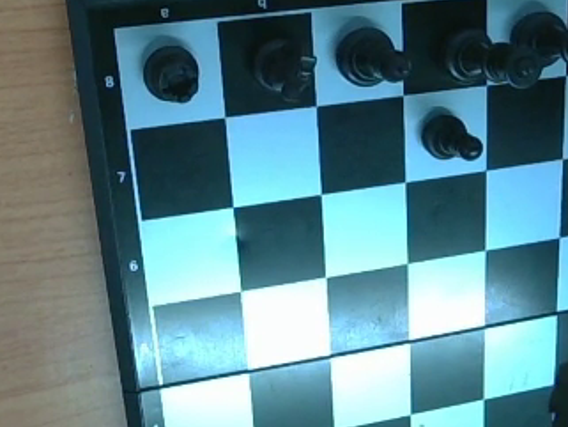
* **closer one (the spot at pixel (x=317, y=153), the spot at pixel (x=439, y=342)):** spot at pixel (x=317, y=153)
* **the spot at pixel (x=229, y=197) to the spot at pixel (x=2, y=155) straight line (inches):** 3
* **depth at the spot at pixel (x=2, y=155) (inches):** 9
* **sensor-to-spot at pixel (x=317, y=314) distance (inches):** 10
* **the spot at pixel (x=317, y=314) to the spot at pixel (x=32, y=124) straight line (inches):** 5
